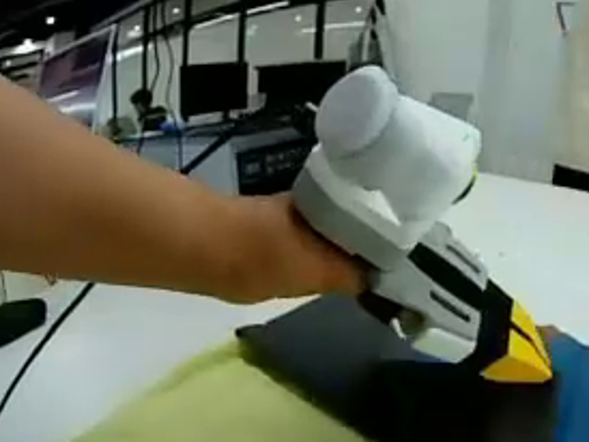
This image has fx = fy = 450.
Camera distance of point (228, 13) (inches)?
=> Close to 180 inches.
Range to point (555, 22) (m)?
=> Roughly 2.22 metres.
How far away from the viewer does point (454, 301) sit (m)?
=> It's about 0.22 metres away.
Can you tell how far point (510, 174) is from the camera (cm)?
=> 262 centimetres, roughly.
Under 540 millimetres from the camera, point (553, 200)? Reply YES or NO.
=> NO
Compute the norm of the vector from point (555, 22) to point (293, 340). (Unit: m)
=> Around 2.69 metres.
